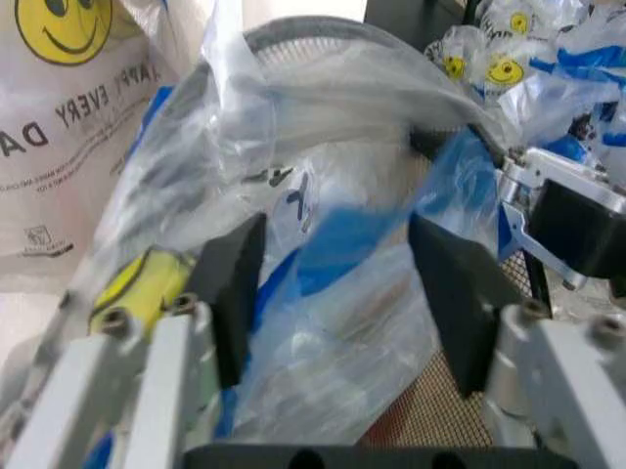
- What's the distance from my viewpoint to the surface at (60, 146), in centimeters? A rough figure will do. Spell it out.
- Twenty-five centimetres.
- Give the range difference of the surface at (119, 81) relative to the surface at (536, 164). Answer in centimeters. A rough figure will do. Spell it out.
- Fourteen centimetres.
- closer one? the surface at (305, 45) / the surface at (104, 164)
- The surface at (305, 45).
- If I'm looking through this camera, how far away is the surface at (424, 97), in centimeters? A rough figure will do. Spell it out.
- Eighteen centimetres.
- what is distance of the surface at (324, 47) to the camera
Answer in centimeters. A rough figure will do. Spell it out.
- Seventeen centimetres.
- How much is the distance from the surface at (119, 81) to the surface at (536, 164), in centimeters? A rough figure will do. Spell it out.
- Thirty-five centimetres.
